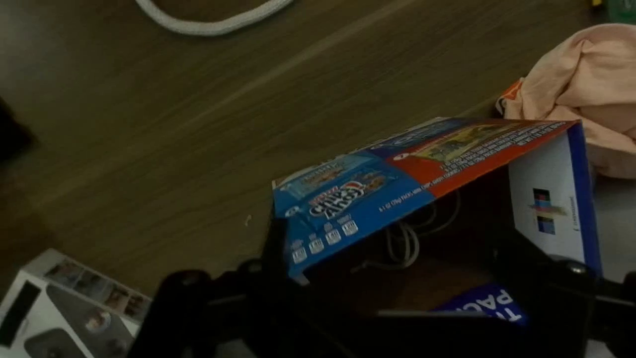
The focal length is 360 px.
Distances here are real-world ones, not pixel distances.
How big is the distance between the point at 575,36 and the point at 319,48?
0.287 meters

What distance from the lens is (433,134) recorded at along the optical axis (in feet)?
1.266

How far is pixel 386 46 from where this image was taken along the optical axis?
0.451m

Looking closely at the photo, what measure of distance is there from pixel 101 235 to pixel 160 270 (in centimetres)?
8.6

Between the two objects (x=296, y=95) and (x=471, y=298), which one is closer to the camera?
(x=471, y=298)

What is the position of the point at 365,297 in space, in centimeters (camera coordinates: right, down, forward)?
(6.0, 14.9, 46.4)

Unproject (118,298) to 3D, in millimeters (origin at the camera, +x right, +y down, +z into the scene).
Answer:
(-250, 147, 455)

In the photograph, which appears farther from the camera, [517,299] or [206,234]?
[206,234]

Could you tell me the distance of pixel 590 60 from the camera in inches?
16.03

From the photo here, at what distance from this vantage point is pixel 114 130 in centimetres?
44.1

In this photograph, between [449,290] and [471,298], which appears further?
[449,290]

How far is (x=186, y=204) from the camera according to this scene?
0.474 metres

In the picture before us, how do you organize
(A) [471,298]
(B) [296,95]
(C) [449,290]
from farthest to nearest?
(B) [296,95], (C) [449,290], (A) [471,298]

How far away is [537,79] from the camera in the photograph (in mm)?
440

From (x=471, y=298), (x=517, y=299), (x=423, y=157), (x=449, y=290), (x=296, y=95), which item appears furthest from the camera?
(x=296, y=95)

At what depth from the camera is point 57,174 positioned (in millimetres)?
448

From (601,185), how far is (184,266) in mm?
581

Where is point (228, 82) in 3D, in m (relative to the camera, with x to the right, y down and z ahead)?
(-0.110, -0.120, 0.442)

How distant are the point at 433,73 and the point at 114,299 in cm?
48.9

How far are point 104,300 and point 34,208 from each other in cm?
14.6

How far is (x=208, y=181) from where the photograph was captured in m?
0.469

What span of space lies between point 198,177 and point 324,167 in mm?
165

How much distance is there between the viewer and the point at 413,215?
1.617 ft
